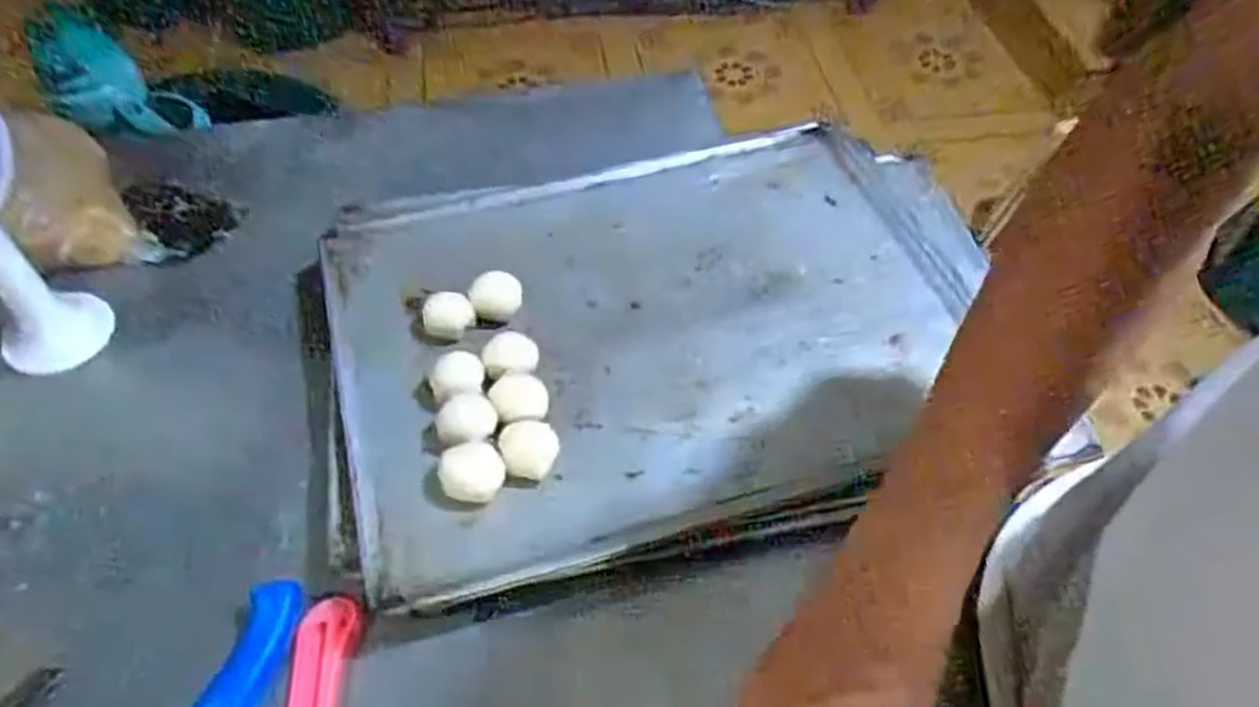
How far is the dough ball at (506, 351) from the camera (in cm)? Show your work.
Edges: (480, 354), (539, 354)
True span ≈ 4.2 cm
Span in the image = 539 − 480 = 59 px
Focal length ≈ 810 px
Distance from the camera = focal length × true span ÷ span in the image = 810 × 4.2 ÷ 59 = 57.7 cm
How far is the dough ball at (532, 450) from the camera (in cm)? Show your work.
Edges: (497, 446), (560, 446)
True span ≈ 4.1 cm
Span in the image = 560 − 497 = 63 px
Distance from the camera = focal length × true span ÷ span in the image = 810 × 4.1 ÷ 63 = 52.7 cm
